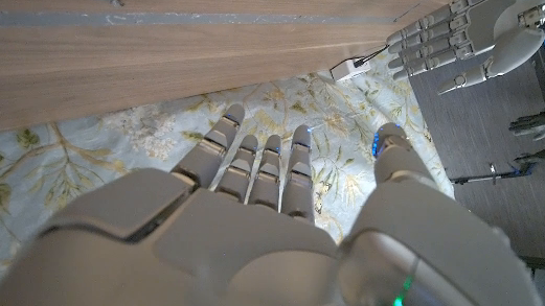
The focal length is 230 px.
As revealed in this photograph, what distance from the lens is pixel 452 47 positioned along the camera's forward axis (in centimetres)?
35.9

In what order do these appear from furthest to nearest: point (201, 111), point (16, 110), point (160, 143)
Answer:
point (201, 111) → point (160, 143) → point (16, 110)

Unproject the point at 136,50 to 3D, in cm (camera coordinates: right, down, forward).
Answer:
(-16.7, -11.7, 29.3)

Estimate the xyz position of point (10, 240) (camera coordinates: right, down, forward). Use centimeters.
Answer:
(-39.0, 12.1, 36.1)

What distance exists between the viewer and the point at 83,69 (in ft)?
0.95

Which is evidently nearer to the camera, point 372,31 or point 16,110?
point 16,110

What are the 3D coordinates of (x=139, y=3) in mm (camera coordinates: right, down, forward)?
(-127, -133, 228)

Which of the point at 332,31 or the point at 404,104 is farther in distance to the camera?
the point at 404,104

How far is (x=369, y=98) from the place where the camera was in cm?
81.6

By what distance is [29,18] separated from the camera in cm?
20.0

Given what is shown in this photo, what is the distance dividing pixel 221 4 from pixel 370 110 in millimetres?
666

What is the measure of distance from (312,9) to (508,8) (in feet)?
0.87

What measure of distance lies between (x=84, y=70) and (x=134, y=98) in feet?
0.41

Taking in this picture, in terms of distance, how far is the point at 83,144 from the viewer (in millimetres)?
415

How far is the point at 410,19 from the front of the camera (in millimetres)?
609

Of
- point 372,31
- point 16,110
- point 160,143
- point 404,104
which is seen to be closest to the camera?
point 16,110

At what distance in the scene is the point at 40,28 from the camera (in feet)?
0.70

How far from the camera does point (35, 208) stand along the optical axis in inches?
14.86

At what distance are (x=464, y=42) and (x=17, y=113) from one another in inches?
25.69

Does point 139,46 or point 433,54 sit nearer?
point 139,46

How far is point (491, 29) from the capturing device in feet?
1.06

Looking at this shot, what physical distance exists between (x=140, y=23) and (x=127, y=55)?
0.06m

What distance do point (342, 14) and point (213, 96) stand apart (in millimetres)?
311
